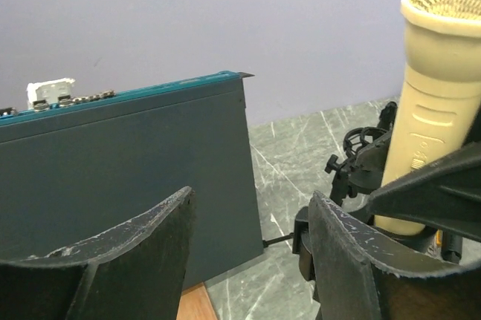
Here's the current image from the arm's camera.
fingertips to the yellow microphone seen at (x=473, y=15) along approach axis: 4 cm.
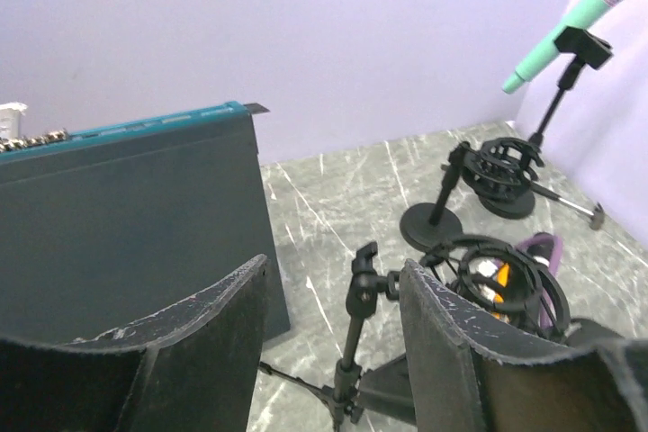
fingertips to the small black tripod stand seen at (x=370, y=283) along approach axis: 4 cm.
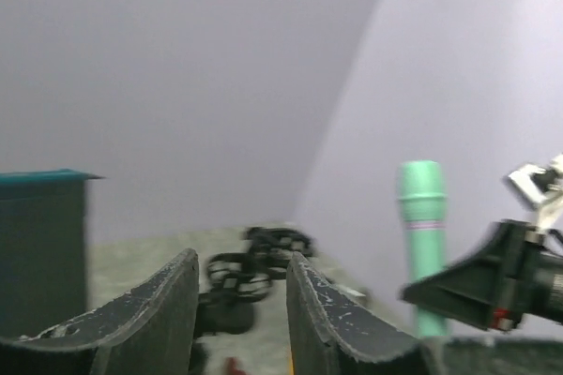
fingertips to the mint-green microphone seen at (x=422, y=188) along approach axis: 19 cm.
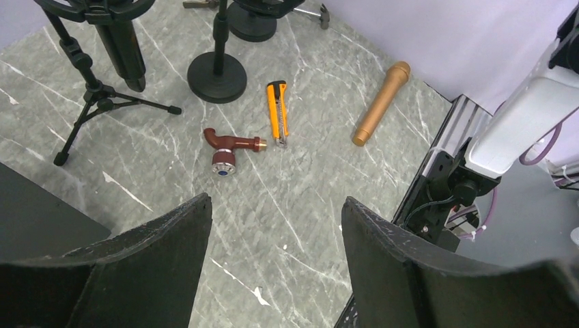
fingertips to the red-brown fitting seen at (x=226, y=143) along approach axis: 26 cm.
